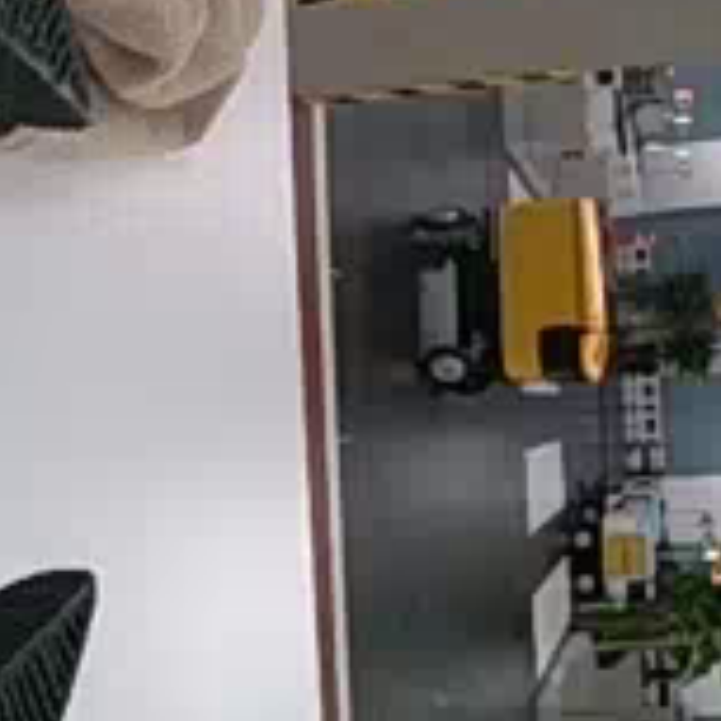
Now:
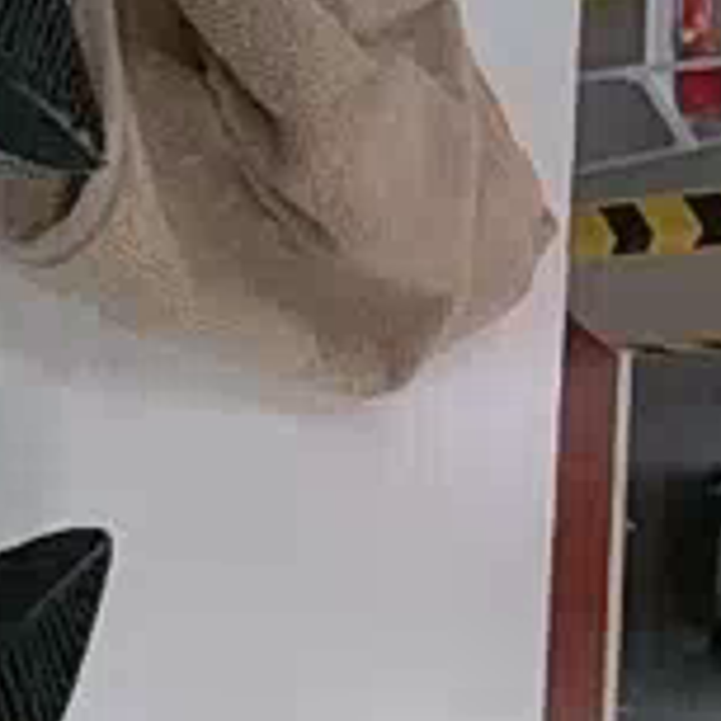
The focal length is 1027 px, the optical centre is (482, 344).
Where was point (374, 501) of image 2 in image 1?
[164, 185]
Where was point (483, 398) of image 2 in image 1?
[232, 107]
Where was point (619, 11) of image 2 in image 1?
out of view
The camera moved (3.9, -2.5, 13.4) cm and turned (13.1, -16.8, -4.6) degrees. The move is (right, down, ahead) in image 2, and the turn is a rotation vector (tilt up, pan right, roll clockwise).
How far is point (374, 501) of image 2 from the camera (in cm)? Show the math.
In image 1: (164, 185)
Lens distortion: small
Without the rotation = (164, 185) rotated by (-13.1, 16.8, 4.6) degrees = (481, 413)
Shift in x = 481 − 374 = 107 px
Pixels from centre = 481 − 482 = -1 px
Depth = (focal length × move right − pixels from centre × move ahead) ÷ shift = (1027 × 3.9 − (-1) × 13.4) ÷ 107 = (4005.3 − (-13.4)) ÷ 107 = 4018.7 ÷ 107 = 37.6 cm
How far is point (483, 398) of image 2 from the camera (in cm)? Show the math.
In image 1: (232, 107)
Lens distortion: small
Without the rotation = (232, 107) rotated by (-13.1, 16.8, 4.6) degrees = (551, 344)
Shift in x = 551 − 483 = 68 px
Pixels from centre = 551 − 482 = 69 px
Depth = (focal length × move right − pixels from centre × move ahead) ÷ shift = (1027 × 3.9 − 69 × 13.4) ÷ 68 = (4005.3 − 924.6) ÷ 68 = 3080.7 ÷ 68 = 45.3 cm
